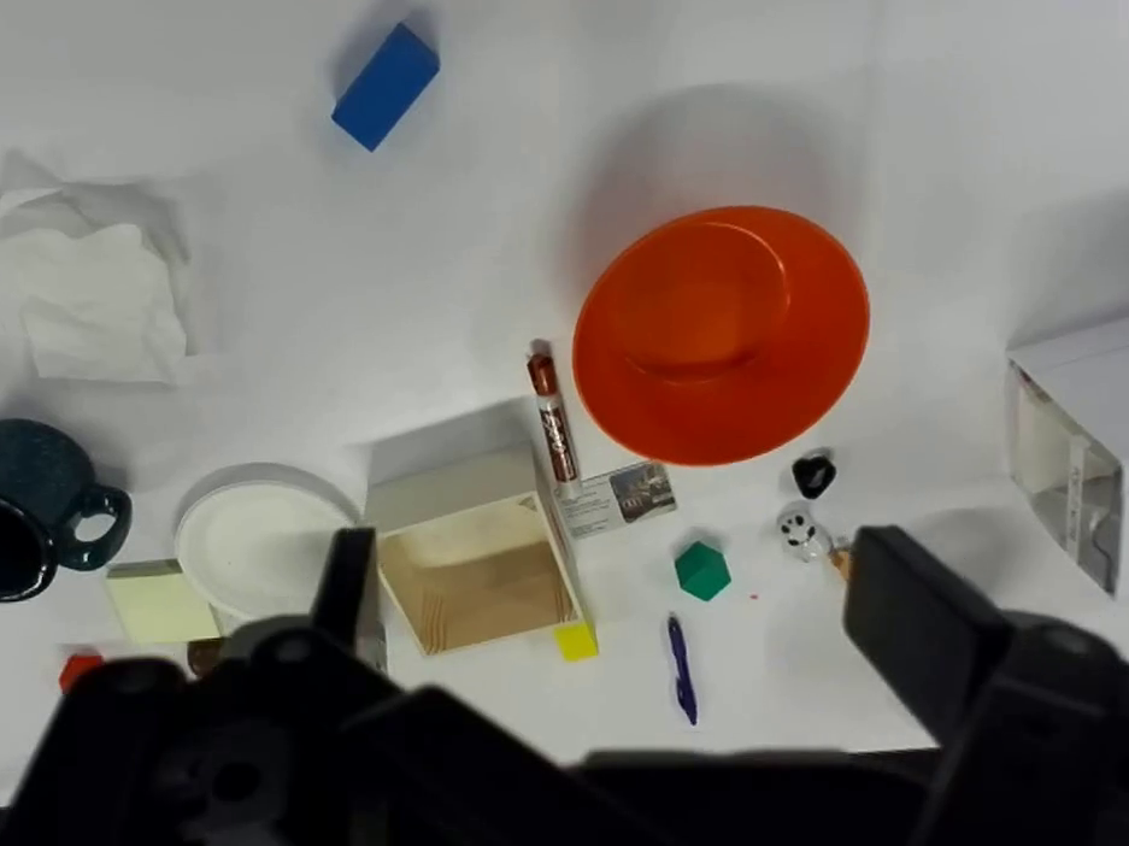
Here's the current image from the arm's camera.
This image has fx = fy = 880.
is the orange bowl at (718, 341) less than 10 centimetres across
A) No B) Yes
A)
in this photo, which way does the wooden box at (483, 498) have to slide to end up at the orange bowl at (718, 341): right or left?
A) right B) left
A)
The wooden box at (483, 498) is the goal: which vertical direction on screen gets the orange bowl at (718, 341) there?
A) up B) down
B)
